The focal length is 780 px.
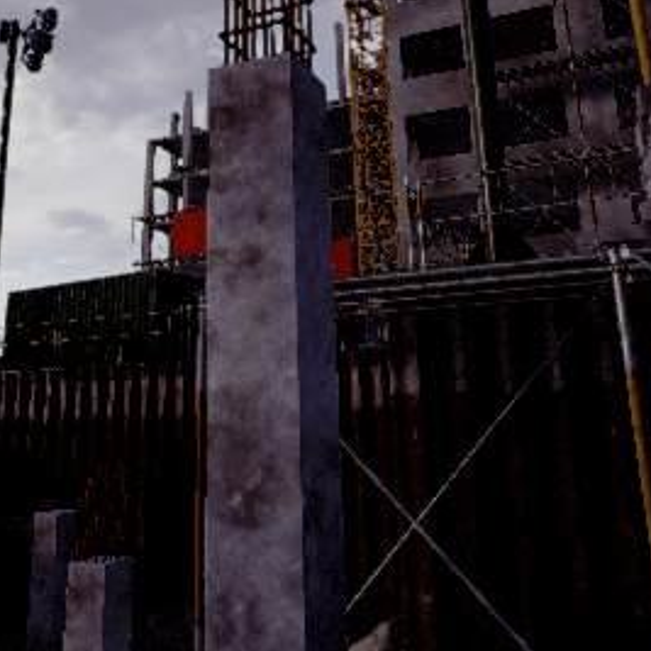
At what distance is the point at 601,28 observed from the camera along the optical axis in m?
31.7

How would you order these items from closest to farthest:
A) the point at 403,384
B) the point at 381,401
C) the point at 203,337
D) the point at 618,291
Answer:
the point at 618,291, the point at 203,337, the point at 403,384, the point at 381,401

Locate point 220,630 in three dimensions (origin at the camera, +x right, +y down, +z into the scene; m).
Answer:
(-0.59, 1.61, 4.61)

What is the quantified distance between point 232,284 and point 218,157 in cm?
85

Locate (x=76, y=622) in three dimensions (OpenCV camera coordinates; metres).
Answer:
(-3.26, 3.75, 10.88)

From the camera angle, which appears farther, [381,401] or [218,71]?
[381,401]

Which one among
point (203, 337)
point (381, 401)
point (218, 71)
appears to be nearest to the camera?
point (218, 71)

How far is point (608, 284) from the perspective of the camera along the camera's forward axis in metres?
8.07

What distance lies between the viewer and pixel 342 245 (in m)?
59.1

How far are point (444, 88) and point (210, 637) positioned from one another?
32.4m

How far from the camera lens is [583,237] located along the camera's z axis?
3137 centimetres

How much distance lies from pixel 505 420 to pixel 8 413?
1644 cm

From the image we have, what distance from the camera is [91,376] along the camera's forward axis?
20.4 m

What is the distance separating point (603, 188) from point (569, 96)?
425 cm

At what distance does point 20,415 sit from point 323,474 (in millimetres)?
18148

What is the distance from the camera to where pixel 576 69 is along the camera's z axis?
31669 millimetres

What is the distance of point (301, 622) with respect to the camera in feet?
14.6

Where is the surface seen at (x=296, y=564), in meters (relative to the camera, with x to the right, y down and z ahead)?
(-0.17, 1.24, 4.48)

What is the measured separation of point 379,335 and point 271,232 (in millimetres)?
26073

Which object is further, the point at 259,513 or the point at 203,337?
the point at 203,337

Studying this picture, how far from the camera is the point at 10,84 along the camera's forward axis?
2367 centimetres

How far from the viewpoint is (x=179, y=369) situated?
19.3m
